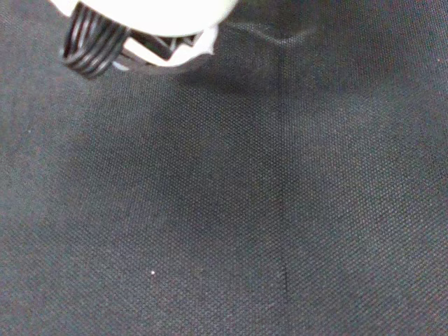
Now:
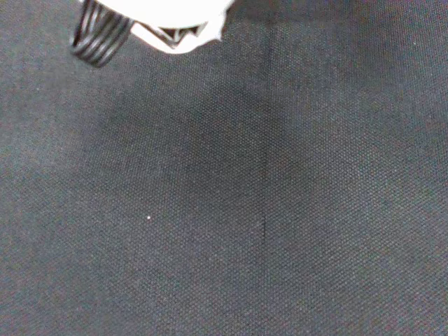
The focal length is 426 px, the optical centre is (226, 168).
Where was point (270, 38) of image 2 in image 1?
[279, 63]
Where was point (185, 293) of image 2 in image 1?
out of view
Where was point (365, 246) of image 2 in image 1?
[403, 297]
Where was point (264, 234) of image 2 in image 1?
[286, 287]
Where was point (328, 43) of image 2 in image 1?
[343, 64]
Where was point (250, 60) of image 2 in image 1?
[258, 88]
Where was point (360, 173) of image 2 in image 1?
[391, 209]
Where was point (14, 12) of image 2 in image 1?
[3, 50]
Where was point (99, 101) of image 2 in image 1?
[96, 141]
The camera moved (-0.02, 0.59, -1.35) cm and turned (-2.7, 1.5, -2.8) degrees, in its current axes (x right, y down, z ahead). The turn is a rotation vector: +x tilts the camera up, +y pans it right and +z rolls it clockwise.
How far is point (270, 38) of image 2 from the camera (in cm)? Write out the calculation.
In image 1: (279, 63)
Lens distortion: small
Corrected for the turn = (279, 63) rotated by (2.7, -1.5, 2.8) degrees = (274, 44)
Disparity in y = 44 - 38 = 6 px, too small to triangulate
Depth ≈ 14.5 cm
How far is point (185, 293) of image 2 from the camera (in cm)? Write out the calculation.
In image 1: out of view, so can't triangulate
Depth ≈ 11.1 cm
